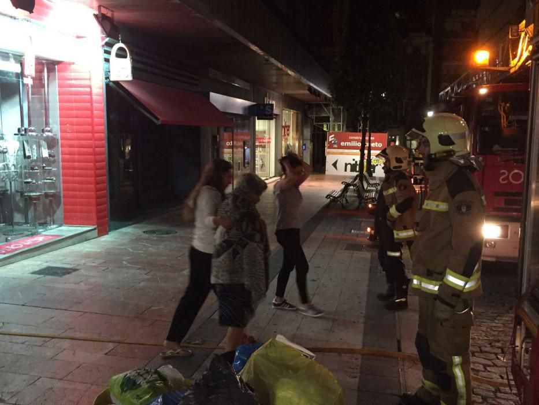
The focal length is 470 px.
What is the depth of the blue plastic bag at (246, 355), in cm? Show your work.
Edges: (260, 342), (235, 372)
Physical span ≈ 26.0 cm
Span in the image = √((260 - 235)² + (372 - 342)²) = 39 px
Depth = focal length × physical span / span in the image = 470 × 26.0 / 39 = 313.3 cm
